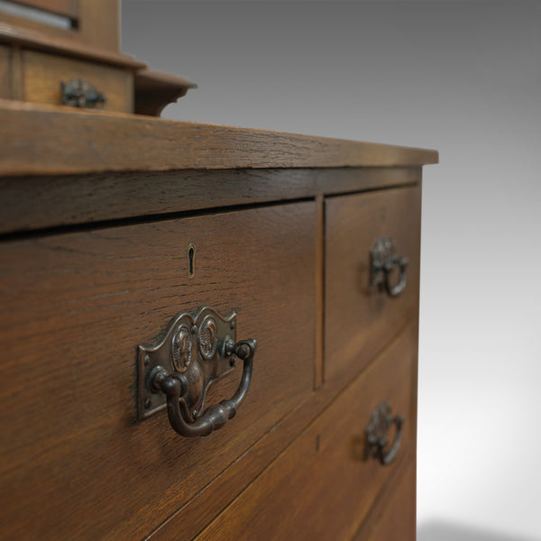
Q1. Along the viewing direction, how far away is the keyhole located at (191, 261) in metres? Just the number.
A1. 0.718

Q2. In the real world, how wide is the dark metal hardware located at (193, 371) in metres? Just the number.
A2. 0.090

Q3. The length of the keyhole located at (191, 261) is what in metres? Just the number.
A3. 0.023

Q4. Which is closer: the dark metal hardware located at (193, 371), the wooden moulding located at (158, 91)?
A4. dark metal hardware

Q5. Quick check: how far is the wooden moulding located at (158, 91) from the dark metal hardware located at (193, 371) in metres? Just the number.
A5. 0.714

